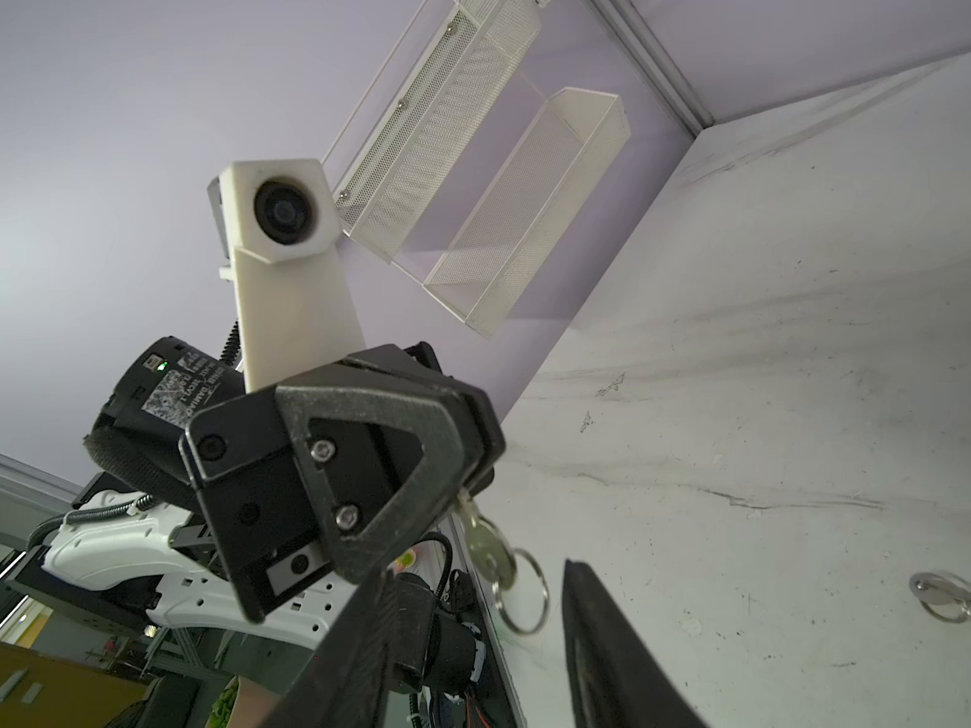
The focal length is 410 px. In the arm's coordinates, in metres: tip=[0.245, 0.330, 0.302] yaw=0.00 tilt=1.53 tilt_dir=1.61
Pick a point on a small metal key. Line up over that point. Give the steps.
Small metal key: at (935, 591)
Going straight down, the gripper lands: below the picture
Offset right in the picture ≈ 0.069 m
Offset up in the picture ≈ 0.075 m
Picture right, in the arm's axes = (cos(yaw), sin(yaw)) = (cos(0.00), sin(0.00)) = (1.000, 0.000)
Picture up, in the arm's axes = (-sin(yaw), cos(yaw)) = (0.000, 1.000)
Move = offset right × picture right + offset up × picture up = 0.069 × (1.000, 0.000) + 0.075 × (0.000, 1.000) = (0.069, 0.075) m
Target = tip + move = (0.245, 0.330) + (0.069, 0.075) = (0.314, 0.405) m
Distance to move = √(0.069² + 0.075²) = 0.102 m
Lined up already (within 0.02 m)? 0.102 ≥ 0.02, so no
